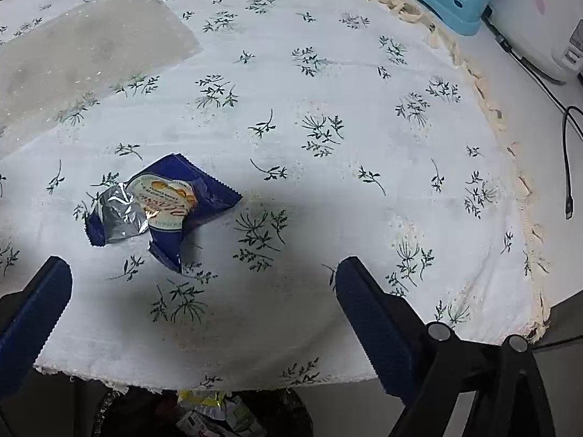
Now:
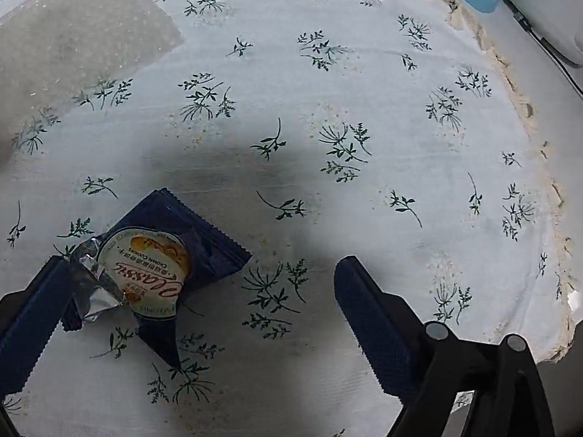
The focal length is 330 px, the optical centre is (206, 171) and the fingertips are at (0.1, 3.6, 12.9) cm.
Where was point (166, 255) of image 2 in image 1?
[177, 194]
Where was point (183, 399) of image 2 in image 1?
[180, 319]
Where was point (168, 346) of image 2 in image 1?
[173, 260]
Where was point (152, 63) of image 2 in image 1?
[176, 65]
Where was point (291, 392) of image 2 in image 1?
[272, 320]
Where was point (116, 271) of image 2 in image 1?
[139, 198]
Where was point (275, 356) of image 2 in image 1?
[259, 286]
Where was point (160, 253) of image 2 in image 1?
[173, 192]
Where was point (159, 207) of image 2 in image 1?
[174, 165]
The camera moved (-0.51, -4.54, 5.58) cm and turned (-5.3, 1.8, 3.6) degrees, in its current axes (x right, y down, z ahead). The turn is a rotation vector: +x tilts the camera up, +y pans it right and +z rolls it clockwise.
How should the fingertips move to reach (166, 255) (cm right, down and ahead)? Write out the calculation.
Same point in image 1: (177, 194)
Lens distortion: small
Without the rotation = (177, 194) rotated by (5.3, -1.8, -3.6) degrees = (167, 166)
Parallax in y = 166 − 255 = -89 px
Pixels from centre = 166 − 171 = -5 px
Depth = (focal length × move down − pixels from centre × move ahead) ÷ parallax = (330 × (-4.54) − (-5) × 5.58) ÷ (-89) = (-1498.2 − (-27.9)) ÷ (-89) = -1470.3 ÷ (-89) = 16.5 cm
Right of the camera = (x − centre x) × depth ÷ focal length = (166 − 206) × 16.5 ÷ 330 = -2.0 cm
Down from the camera = (y − centre y) × depth ÷ focal length = (255 − 171) × 16.5 ÷ 330 = 4.2 cm
Offset = (right, down, depth) − fingertips = (-2.0, 4.2, 16.5) − (0.1, 3.6, 12.9) = (-2.1, 0.6, 3.6) cm
Between the fingers? no
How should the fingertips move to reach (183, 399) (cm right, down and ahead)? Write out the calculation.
Same point in image 1: (180, 319)
Lens distortion: too large to triangulate
Estimated depth ≈ 14.4 cm
Right of the camera ≈ -1.2 cm
Down from the camera ≈ 12.2 cm
Offset = (right, down, depth) − fingertips = (-1.2, 12.2, 14.4) − (0.1, 3.6, 12.9) = (-1.3, 8.6, 1.5) cm
Between the fingers? no
